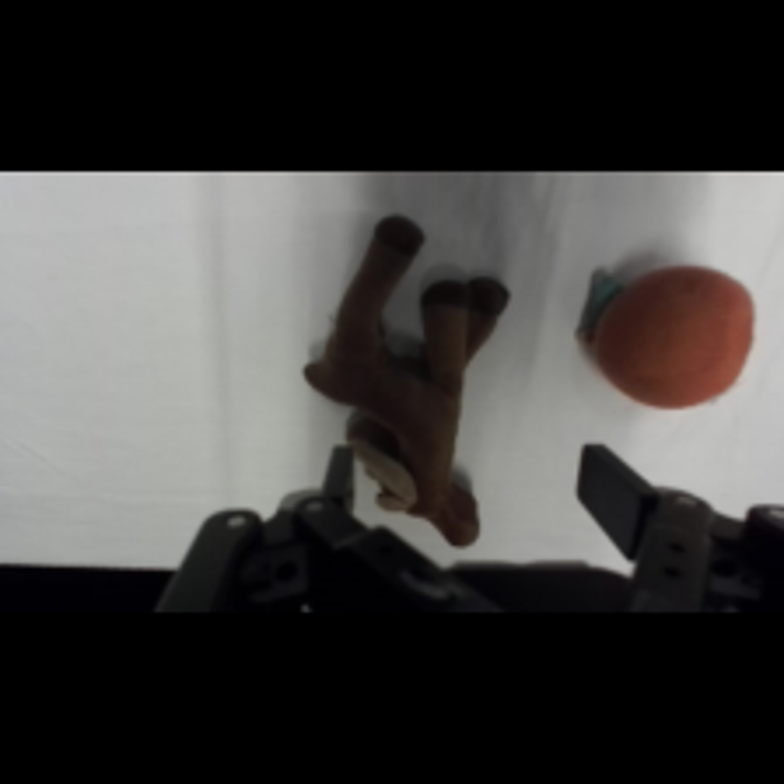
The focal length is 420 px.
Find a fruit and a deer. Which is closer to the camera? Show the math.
Fruit: pixel (673, 334), depth ~ 24.5 cm
Deer: pixel (404, 390), depth ~ 28.6 cm
Compare the depths: 24.5 < 28.6
Closer: fruit
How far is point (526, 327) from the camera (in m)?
0.317
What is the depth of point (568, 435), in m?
0.346
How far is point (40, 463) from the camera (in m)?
0.356
